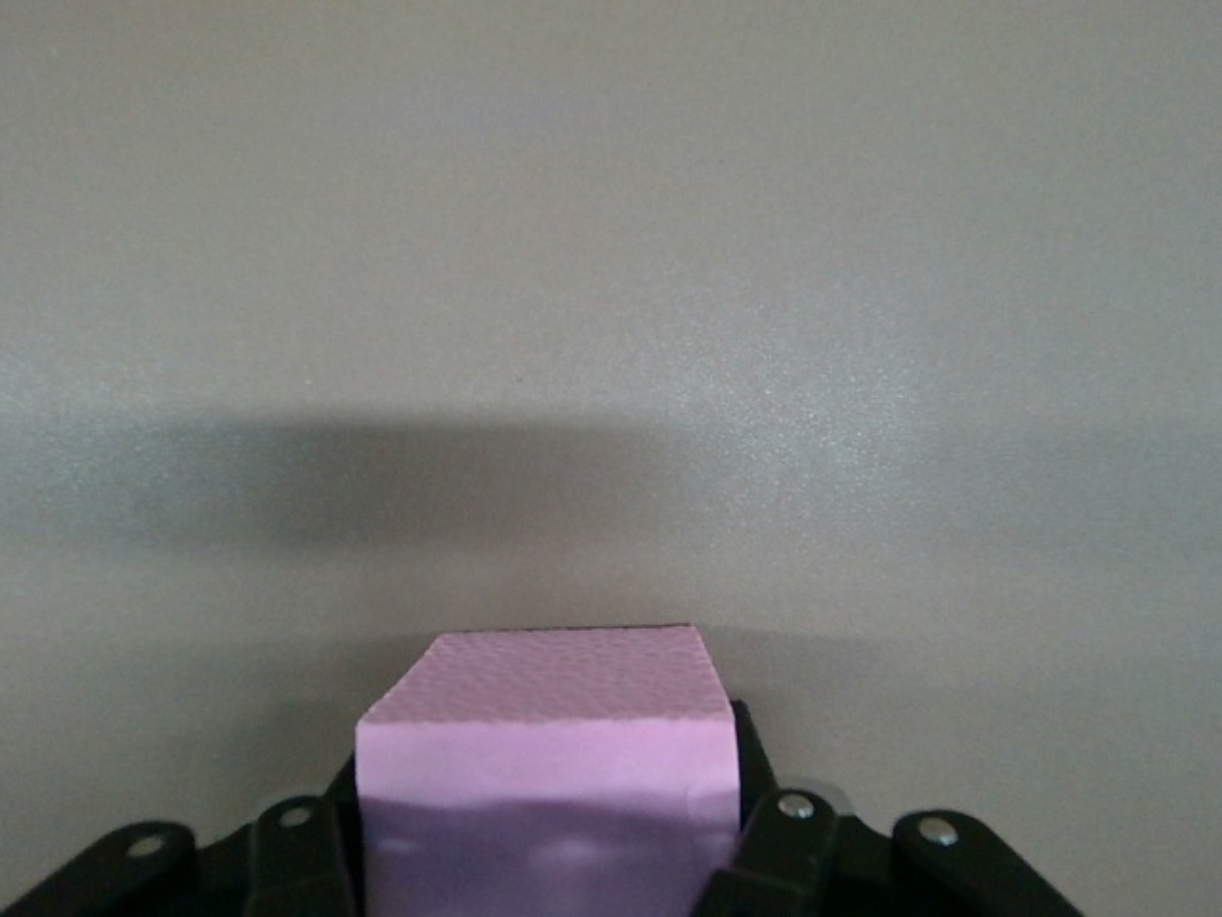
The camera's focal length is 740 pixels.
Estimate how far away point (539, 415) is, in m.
0.172
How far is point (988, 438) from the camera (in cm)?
17.4
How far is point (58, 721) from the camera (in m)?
0.171
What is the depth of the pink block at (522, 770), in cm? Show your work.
True size ≈ 5.9 cm
Endpoints: (358, 770), (736, 770)
Size in the image = 736 - 358 = 378 px
Distance from the camera = focal length * true size / size in the image = 740 * 5.9 / 378 = 11.6 cm
